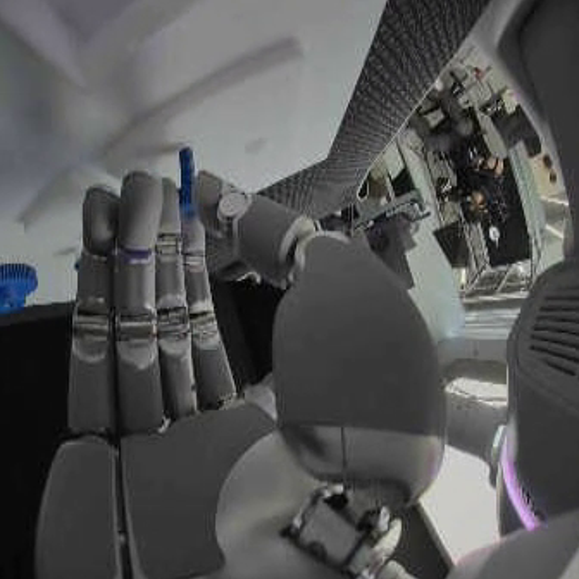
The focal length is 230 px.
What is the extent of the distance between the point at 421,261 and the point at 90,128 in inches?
134.83

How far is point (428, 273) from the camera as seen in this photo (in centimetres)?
293.5

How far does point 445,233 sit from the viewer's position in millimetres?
2609

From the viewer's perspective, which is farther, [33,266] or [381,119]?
[381,119]

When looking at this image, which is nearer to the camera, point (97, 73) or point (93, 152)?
point (97, 73)

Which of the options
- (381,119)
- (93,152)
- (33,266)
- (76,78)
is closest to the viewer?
(76,78)

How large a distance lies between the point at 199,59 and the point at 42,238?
14.7 cm

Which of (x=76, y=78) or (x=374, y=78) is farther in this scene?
(x=374, y=78)

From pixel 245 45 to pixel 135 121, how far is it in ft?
0.188

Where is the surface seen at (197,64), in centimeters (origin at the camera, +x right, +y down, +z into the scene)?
(-3.4, -7.4, 7.0)

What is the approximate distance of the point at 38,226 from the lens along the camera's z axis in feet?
0.280

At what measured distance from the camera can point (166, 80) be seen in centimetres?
6.9

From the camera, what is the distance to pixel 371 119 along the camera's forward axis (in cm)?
20.9

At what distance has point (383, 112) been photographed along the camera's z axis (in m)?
0.206

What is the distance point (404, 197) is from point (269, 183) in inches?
47.71

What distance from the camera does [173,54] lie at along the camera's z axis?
0.060 m

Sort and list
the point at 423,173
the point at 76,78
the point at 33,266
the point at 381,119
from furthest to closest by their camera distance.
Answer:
the point at 423,173 → the point at 381,119 → the point at 33,266 → the point at 76,78

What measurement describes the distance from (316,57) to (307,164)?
141 mm

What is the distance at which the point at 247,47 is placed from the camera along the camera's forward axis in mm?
75

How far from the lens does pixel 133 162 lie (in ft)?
0.316

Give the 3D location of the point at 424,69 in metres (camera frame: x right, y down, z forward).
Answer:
(0.129, -0.148, 0.153)

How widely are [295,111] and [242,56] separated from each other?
6.4 cm

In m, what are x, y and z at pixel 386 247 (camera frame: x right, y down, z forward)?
(0.607, -0.198, 1.377)
